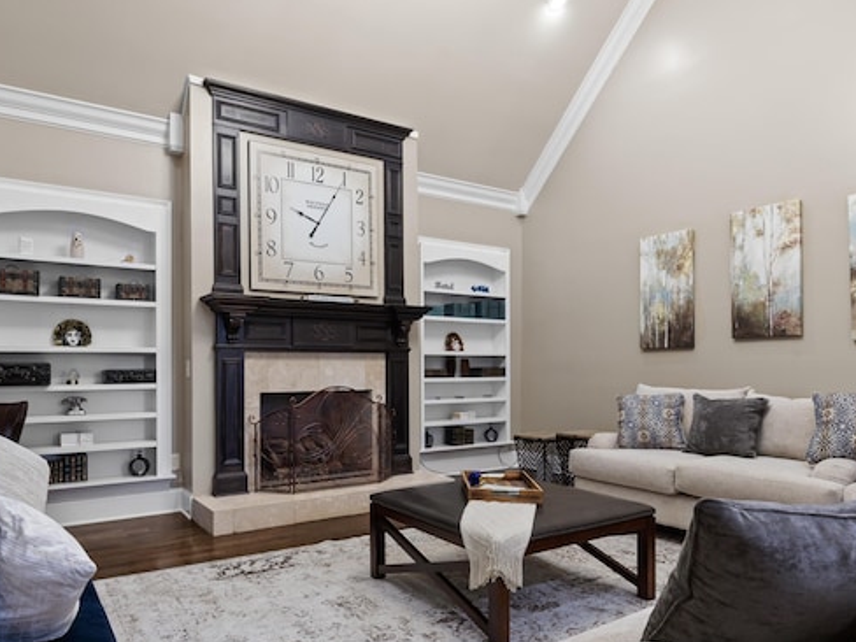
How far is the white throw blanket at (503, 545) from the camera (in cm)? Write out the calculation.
Edge pixels: (510, 502), (510, 591)
Actual size ≈ 33.6 cm
Size in the image = 591 - 502 = 89 px
Focal length ≈ 610 px
Depth = focal length * actual size / size in the image = 610 * 33.6 / 89 = 230.3 cm
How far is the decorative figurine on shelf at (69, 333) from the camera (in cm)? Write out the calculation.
Edge pixels: (52, 334), (92, 334)
Actual size ≈ 28.8 cm
Size in the image = 92 - 52 = 40 px
Depth = focal length * actual size / size in the image = 610 * 28.8 / 40 = 439.2 cm
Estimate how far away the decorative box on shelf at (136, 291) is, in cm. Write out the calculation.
Edge pixels: (114, 291), (154, 292)
Actual size ≈ 29.8 cm
Size in the image = sqrt((154 - 114)^2 + (292 - 291)^2) = 40 px
Depth = focal length * actual size / size in the image = 610 * 29.8 / 40 = 454.4 cm
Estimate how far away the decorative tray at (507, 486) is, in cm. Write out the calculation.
Edge pixels: (462, 483), (541, 487)
Actual size ≈ 38.0 cm
Size in the image = sqrt((541 - 462)^2 + (487 - 483)^2) = 79 px
Depth = focal length * actual size / size in the image = 610 * 38.0 / 79 = 293.4 cm
